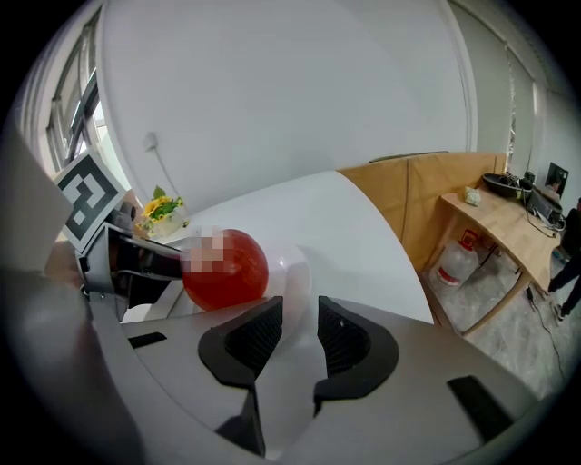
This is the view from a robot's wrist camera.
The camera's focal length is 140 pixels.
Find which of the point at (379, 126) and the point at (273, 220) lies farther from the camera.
The point at (379, 126) lies farther out.

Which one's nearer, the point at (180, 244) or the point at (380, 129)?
It's the point at (180, 244).

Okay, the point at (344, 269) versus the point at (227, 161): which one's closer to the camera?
The point at (344, 269) is nearer the lens.

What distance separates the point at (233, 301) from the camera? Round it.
Looks like 4 in.

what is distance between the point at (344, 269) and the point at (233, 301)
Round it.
About 5 in, straight-line.

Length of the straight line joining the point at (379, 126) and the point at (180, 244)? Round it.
Roughly 35 in in a straight line.

